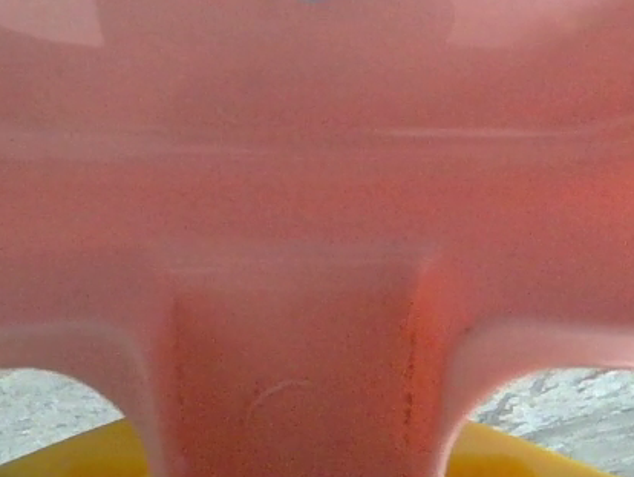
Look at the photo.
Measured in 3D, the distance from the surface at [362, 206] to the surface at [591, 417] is 124mm.
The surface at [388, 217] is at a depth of 59mm.
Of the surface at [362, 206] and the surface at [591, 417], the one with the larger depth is the surface at [591, 417].
